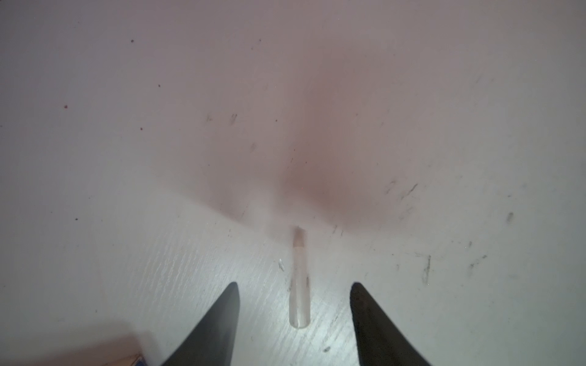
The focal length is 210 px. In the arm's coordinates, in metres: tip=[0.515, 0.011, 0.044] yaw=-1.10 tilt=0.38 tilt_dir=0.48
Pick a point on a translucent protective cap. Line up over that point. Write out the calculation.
Translucent protective cap: pixel (297, 285)
Where the gripper would land: (294, 265)
Offset right in the image: about 0.002 m
Offset up in the image: about -0.011 m
Image right, in the arm's axes = (cos(yaw), sin(yaw)) = (cos(-1.10), sin(-1.10)) = (0.454, -0.891)
Image up, in the arm's axes = (-sin(yaw), cos(yaw)) = (0.891, 0.454)
Move = offset right * image right + offset up * image up = 0.002 * (0.454, -0.891) + (-0.011) * (0.891, 0.454) = (-0.009, -0.007) m
Target = tip + move = (0.515, 0.011) + (-0.009, -0.007) = (0.506, 0.004) m
Length of the move = sqrt((-0.009)^2 + (-0.007)^2) = 0.011 m
Already lined up (within 0.02 m)? 0.011 < 0.02, so yes
